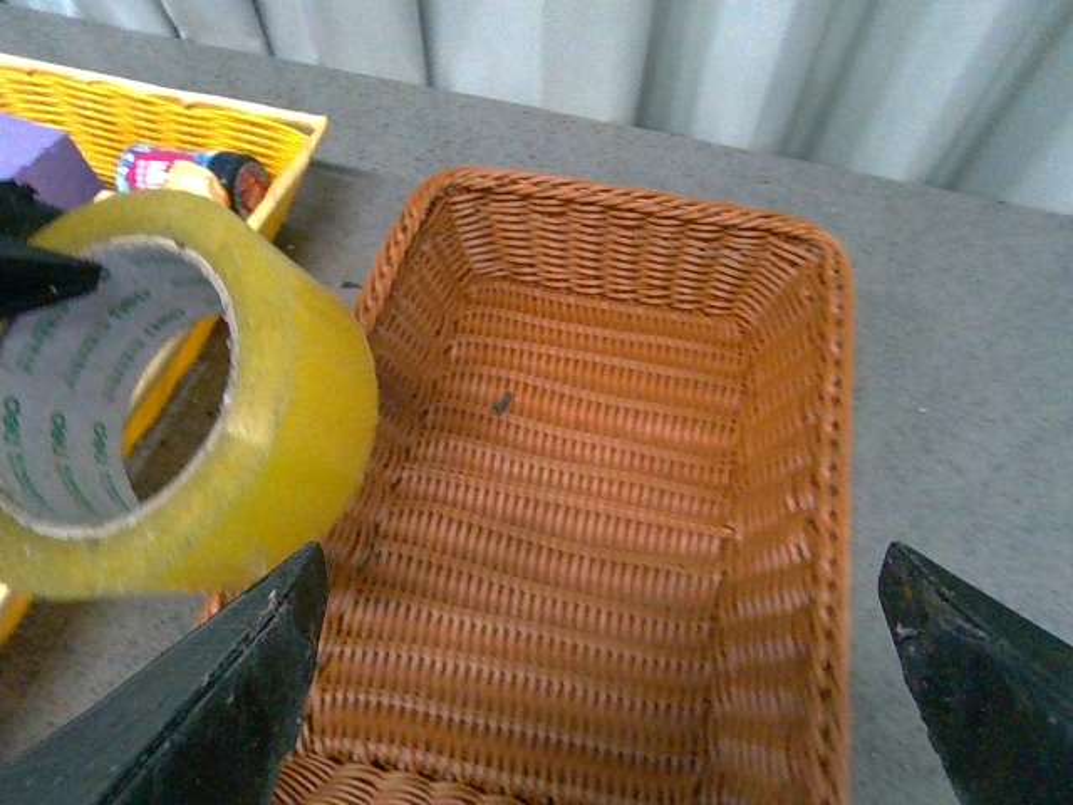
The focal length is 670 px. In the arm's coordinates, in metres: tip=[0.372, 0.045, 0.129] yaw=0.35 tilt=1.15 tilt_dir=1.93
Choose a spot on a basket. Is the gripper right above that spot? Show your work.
Basket: pixel (590, 545)
Spot straight below the gripper: (559, 768)
Error right in the picture ≈ 0.016 m
Error up in the picture ≈ 0.095 m
Picture right, in the arm's axes = (cos(yaw), sin(yaw)) = (cos(0.35), sin(0.35)) = (0.939, 0.343)
Picture up, in the arm's axes = (-sin(yaw), cos(yaw)) = (-0.343, 0.939)
Move = error right × picture right + error up × picture up = 0.016 × (0.939, 0.343) + 0.095 × (-0.343, 0.939) = (-0.018, 0.095) m
New position = tip + move = (0.372, 0.045) + (-0.018, 0.095) = (0.354, 0.140) m
Distance to move = √((-0.018)² + 0.095²) = 0.097 m
Lined up (within 0.02 m)? 0.097 ≥ 0.02, so no
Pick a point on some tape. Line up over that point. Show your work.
Tape: pixel (277, 468)
Spot straight below the gripper: (559, 768)
Error right in the picture ≈ -0.073 m
Error up in the picture ≈ 0.044 m
Picture right, in the arm's axes = (cos(yaw), sin(yaw)) = (cos(0.35), sin(0.35)) = (0.939, 0.343)
Picture up, in the arm's axes = (-sin(yaw), cos(yaw)) = (-0.343, 0.939)
Move = error right × picture right + error up × picture up = -0.073 × (0.939, 0.343) + 0.044 × (-0.343, 0.939) = (-0.084, 0.016) m
New position = tip + move = (0.372, 0.045) + (-0.084, 0.016) = (0.288, 0.061) m
Distance to move = √((-0.084)² + 0.016²) = 0.086 m
Already lined up (within 0.02 m)? 0.086 ≥ 0.02, so no
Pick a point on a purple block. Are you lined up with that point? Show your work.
Purple block: pixel (39, 155)
Spot straight below the gripper: (559, 768)
Error right in the picture ≈ -0.301 m
Error up in the picture ≈ 0.301 m
Picture right, in the arm's axes = (cos(yaw), sin(yaw)) = (cos(0.35), sin(0.35)) = (0.939, 0.343)
Picture up, in the arm's axes = (-sin(yaw), cos(yaw)) = (-0.343, 0.939)
Move = error right × picture right + error up × picture up = -0.301 × (0.939, 0.343) + 0.301 × (-0.343, 0.939) = (-0.386, 0.179) m
New position = tip + move = (0.372, 0.045) + (-0.386, 0.179) = (-0.014, 0.224) m
Distance to move = √((-0.386)² + 0.179²) = 0.425 m
Lined up (within 0.02 m)? 0.425 ≥ 0.02, so no
